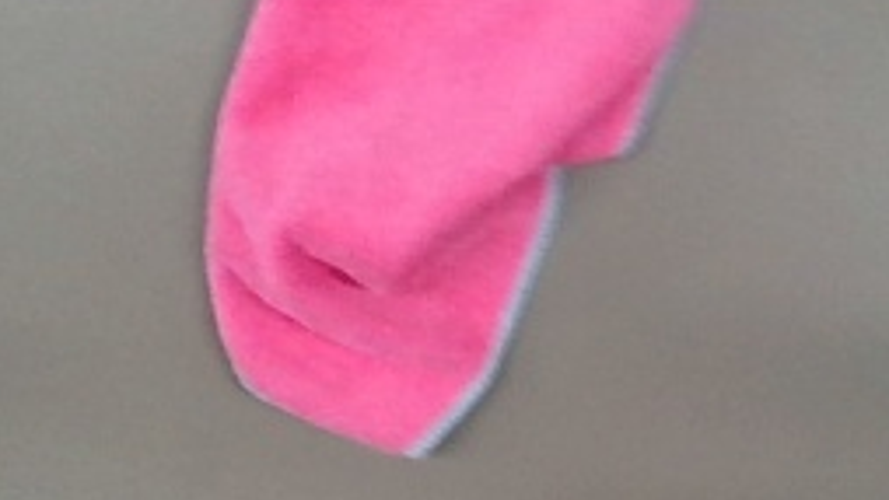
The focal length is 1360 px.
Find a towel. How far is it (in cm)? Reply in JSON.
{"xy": [463, 40], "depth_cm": 49.9}
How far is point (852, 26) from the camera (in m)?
0.509
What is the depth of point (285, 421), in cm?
53.2
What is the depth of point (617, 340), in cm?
52.8
